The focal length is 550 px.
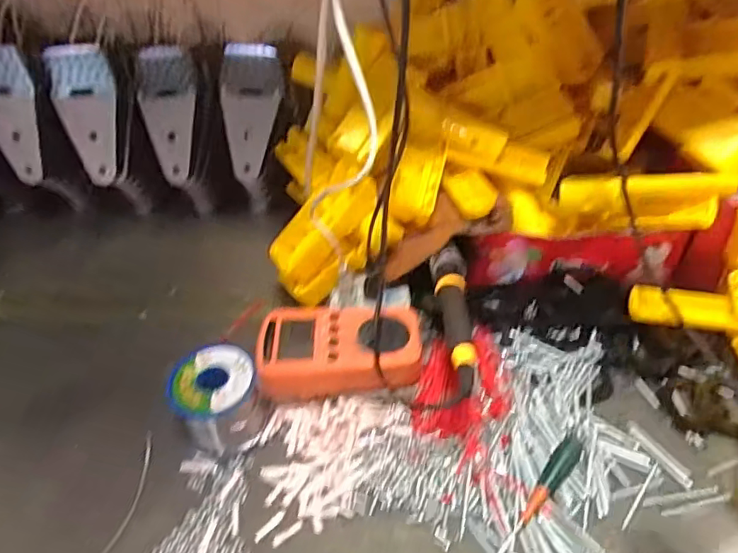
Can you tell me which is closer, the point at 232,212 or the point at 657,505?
the point at 657,505

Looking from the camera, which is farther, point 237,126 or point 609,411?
point 237,126

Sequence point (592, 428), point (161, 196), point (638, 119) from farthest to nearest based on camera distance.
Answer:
point (161, 196), point (638, 119), point (592, 428)

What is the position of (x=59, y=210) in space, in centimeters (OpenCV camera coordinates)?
(-36.6, -7.8, 66.3)

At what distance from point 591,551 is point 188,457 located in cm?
30.6

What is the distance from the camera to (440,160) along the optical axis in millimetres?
527

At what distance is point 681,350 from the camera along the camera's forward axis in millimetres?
476

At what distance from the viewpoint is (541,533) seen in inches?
15.01

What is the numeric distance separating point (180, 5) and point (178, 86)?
0.112 m

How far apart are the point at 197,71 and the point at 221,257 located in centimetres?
22.9

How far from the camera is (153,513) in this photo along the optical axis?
1.336ft

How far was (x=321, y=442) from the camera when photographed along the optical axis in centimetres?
43.8

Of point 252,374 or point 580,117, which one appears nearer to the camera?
point 252,374

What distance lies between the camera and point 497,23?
1.748ft

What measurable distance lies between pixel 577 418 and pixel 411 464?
14.0 cm

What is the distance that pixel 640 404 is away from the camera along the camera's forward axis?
45.5cm

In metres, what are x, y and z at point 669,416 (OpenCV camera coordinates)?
(0.250, 0.116, 0.447)

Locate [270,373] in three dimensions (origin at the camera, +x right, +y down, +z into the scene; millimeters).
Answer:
(-76, 75, 430)

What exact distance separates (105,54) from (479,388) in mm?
494

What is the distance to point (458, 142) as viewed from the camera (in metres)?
0.517

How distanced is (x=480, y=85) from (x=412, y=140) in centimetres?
9.7

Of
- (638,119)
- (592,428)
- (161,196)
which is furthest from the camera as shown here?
(161,196)

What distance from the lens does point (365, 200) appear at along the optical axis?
49.7 cm
